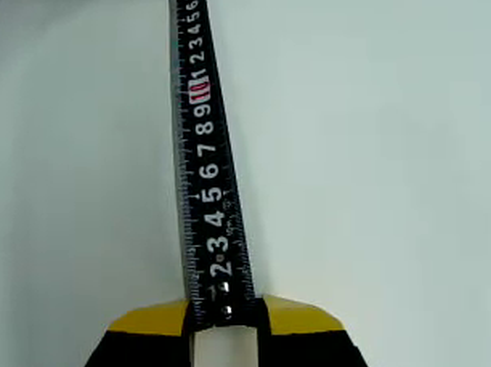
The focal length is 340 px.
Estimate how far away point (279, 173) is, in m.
0.147
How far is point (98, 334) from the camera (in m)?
0.124
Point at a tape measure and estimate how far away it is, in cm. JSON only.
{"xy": [215, 260], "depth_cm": 12.0}
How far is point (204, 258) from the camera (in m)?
0.121
